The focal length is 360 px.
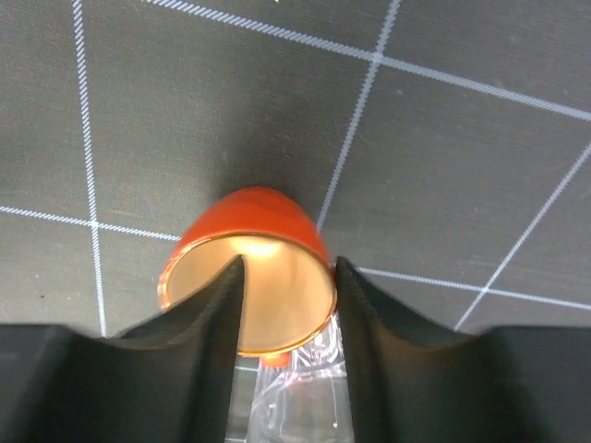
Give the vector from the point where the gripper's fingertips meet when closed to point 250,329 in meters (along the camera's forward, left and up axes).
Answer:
(0.002, 0.016, -0.026)

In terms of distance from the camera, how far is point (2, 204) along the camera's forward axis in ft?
0.551

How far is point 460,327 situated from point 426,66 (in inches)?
6.43

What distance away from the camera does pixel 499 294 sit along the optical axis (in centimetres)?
21.3

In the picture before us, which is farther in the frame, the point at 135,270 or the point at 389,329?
the point at 135,270

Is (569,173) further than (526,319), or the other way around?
(526,319)

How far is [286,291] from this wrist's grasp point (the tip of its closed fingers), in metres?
0.013

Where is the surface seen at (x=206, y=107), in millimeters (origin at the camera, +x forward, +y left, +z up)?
(146, 36, 47)

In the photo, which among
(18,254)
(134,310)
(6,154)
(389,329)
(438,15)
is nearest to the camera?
(389,329)

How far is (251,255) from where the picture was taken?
176mm

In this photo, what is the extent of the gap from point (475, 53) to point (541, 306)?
0.165 m

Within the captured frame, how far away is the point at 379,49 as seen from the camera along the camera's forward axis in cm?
13.6

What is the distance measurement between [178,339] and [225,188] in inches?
4.06

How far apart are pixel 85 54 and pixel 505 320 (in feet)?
0.859

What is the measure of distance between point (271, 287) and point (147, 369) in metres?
0.116

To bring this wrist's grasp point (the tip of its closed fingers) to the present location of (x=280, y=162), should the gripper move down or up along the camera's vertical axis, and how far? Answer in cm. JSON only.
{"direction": "up", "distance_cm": 4.5}

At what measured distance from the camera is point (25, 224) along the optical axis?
0.175m

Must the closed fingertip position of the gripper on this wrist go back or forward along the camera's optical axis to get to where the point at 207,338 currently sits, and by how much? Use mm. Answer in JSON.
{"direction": "back", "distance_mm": 73}

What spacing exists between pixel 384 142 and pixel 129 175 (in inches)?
4.49

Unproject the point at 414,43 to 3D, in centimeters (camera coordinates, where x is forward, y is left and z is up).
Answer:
(13.6, -4.4, 6.8)

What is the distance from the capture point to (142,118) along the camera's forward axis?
0.148 m

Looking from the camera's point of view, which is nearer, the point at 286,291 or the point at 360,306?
the point at 360,306

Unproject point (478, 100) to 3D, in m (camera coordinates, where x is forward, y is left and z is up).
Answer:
(0.148, -0.075, 0.051)

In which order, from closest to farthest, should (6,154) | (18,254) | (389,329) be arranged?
1. (389,329)
2. (6,154)
3. (18,254)

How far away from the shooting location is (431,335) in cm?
7.4

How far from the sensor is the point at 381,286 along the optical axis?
0.674 feet

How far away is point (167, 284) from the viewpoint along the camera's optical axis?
129 millimetres
